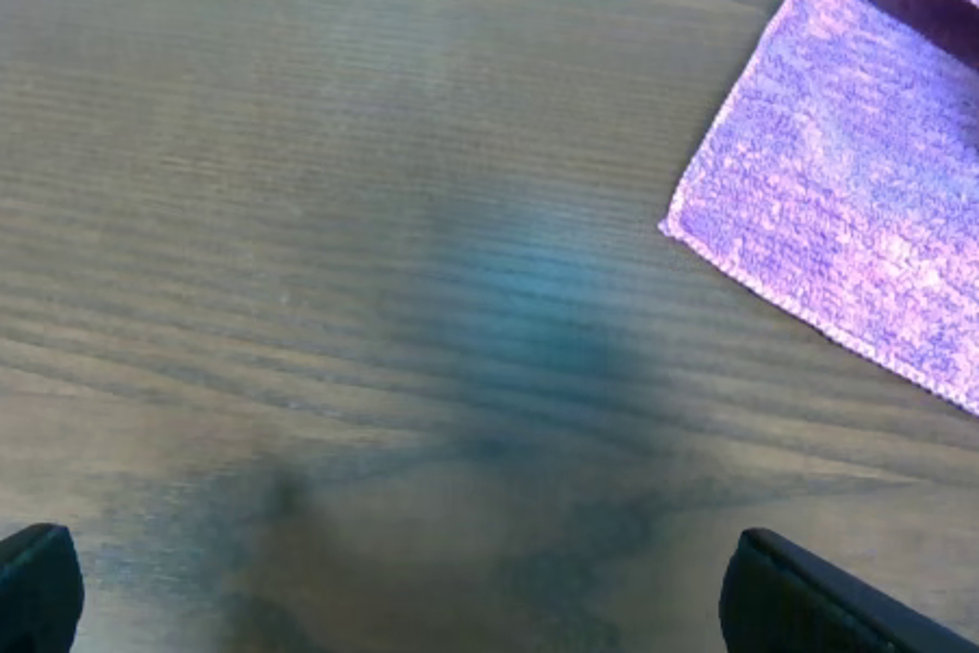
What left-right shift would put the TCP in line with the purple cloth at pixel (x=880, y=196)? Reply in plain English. The arm's lateral step to align the jaws with the purple cloth at pixel (x=880, y=196) is 15.7cm to the right.
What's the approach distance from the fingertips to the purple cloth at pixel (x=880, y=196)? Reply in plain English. Moving straight along its axis, the tool tip reaches the level of the purple cloth at pixel (x=880, y=196) after 15.0cm.
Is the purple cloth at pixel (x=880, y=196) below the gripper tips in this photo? No.
